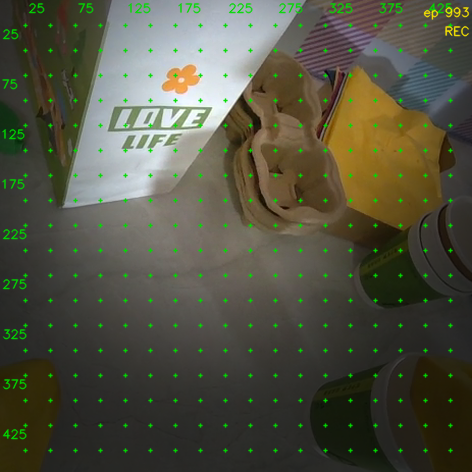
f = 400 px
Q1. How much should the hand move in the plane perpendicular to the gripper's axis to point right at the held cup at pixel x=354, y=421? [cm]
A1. Right 9.1 cm, down 18.5 cm.

